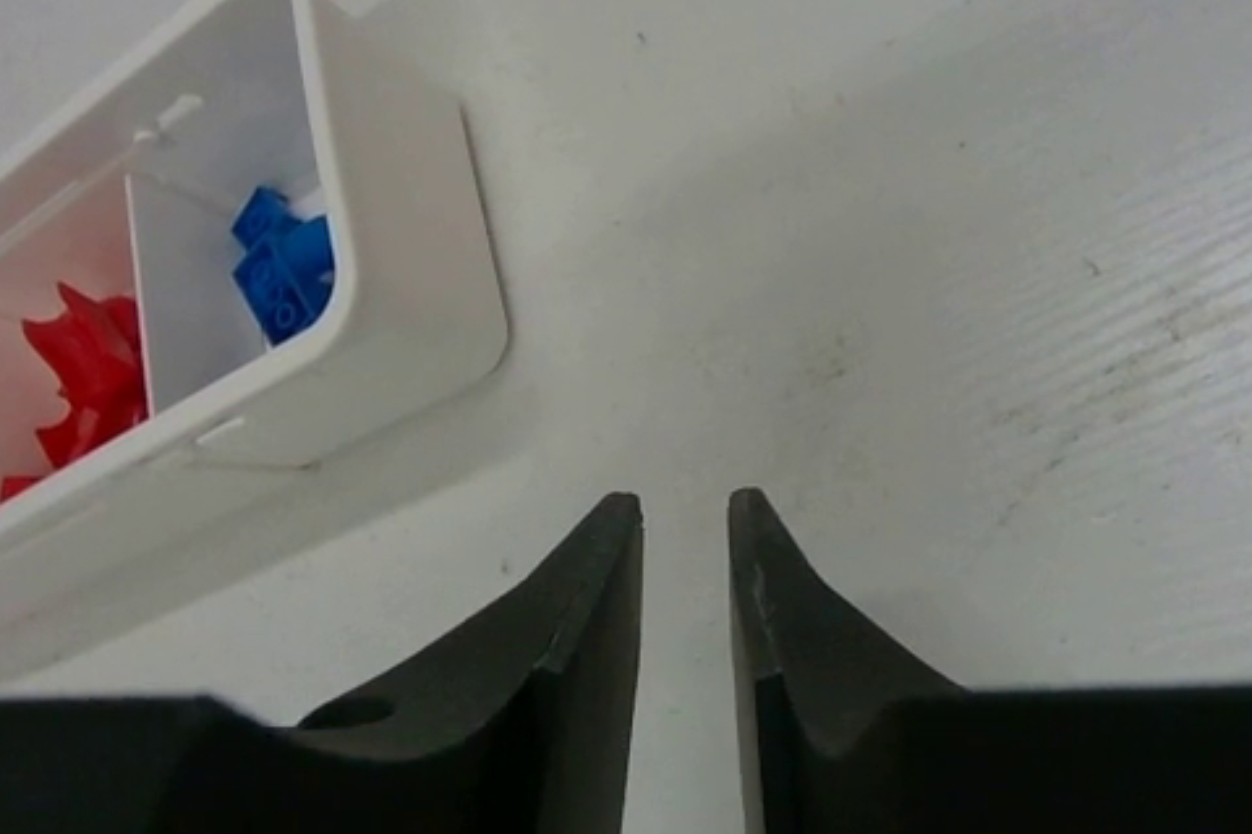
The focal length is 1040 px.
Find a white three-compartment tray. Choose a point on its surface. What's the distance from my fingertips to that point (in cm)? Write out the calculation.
Where the fingertips would meet: at (685, 512), depth ≈ 14.9 cm
White three-compartment tray: at (260, 84), depth ≈ 25.2 cm
Forward = object depth - fingertip depth = 25.2 - 14.9 = 10.3 cm
Right of the fingertips ≈ -10.8 cm
Down from the fingertips ≈ -9.1 cm
Straight-line distance = sqrt(forward^2 + right^2 + down^2) = sqrt(10.3^2 + (-10.8)^2 + (-9.1)^2) = 17.5 cm
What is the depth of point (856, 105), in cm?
21.8
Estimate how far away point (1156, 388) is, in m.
0.182
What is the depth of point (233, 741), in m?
0.033
